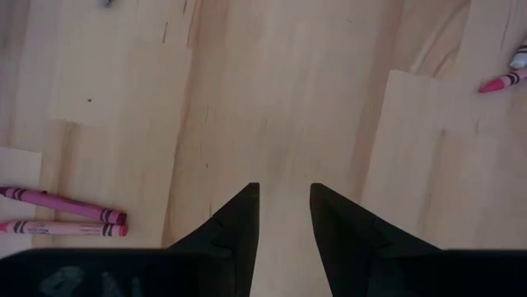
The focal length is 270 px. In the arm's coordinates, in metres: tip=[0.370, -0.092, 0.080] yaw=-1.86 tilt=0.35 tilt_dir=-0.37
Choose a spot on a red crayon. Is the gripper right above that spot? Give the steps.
Red crayon: pixel (509, 79)
Where the gripper would land: (276, 176)
Error right in the picture ≈ 0.162 m
Error up in the picture ≈ 0.068 m
Picture right, in the arm's axes = (cos(yaw), sin(yaw)) = (cos(-1.86), sin(-1.86)) = (-0.285, -0.958)
Picture up, in the arm's axes = (-sin(yaw), cos(yaw)) = (0.958, -0.285)
Move = error right × picture right + error up × picture up = 0.162 × (-0.285, -0.958) + 0.068 × (0.958, -0.285) = (0.019, -0.175) m
New position = tip + move = (0.370, -0.092) + (0.019, -0.175) = (0.389, -0.267) m
Length of the move = √(0.019² + (-0.175)²) = 0.176 m
Lined up (within 0.02 m)? 0.176 ≥ 0.02, so no
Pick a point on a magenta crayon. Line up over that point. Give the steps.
Magenta crayon: pixel (39, 198)
Where the gripper would land: (276, 176)
Error right in the picture ≈ -0.167 m
Error up in the picture ≈ -0.013 m
Picture right, in the arm's axes = (cos(yaw), sin(yaw)) = (cos(-1.86), sin(-1.86)) = (-0.285, -0.958)
Picture up, in the arm's axes = (-sin(yaw), cos(yaw)) = (0.958, -0.285)
Move = error right × picture right + error up × picture up = -0.167 × (-0.285, -0.958) + (-0.013) × (0.958, -0.285) = (0.035, 0.164) m
New position = tip + move = (0.370, -0.092) + (0.035, 0.164) = (0.405, 0.072) m
Length of the move = √(0.035² + 0.164²) = 0.168 m
Already lined up (within 0.02 m)? 0.168 ≥ 0.02, so no
